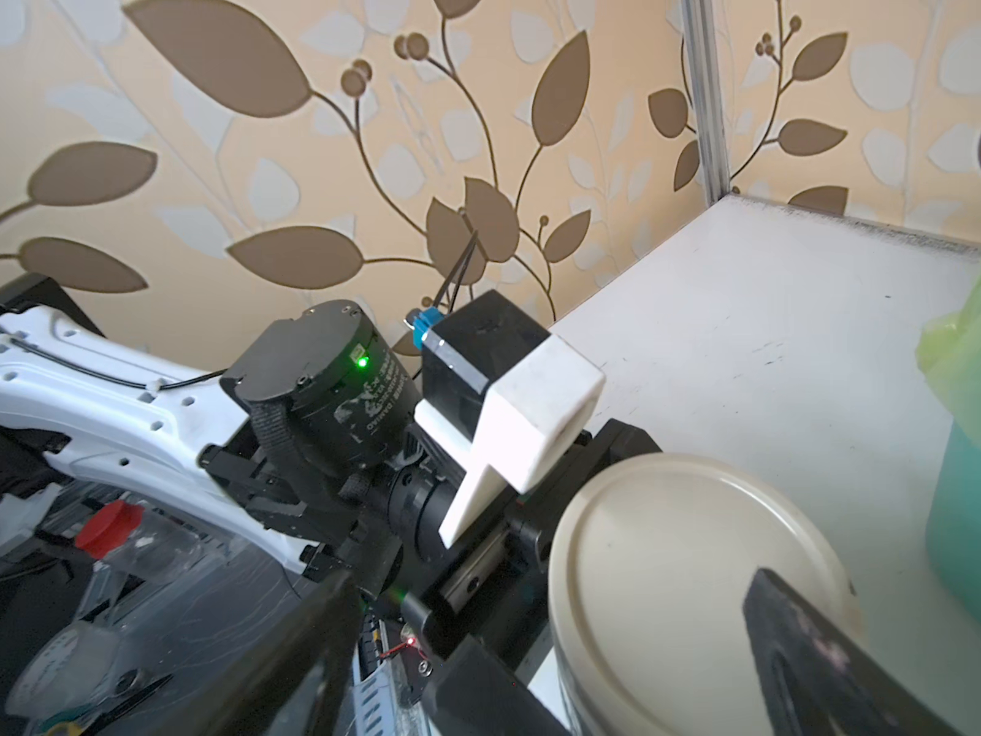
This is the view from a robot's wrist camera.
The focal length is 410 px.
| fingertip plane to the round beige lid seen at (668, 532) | 2.3 cm |
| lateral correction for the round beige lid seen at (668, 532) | Right: 3.4 cm |
